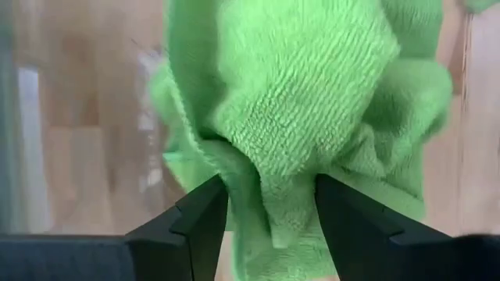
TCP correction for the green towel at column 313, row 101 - 1 centimeter right and 4 centimeters up
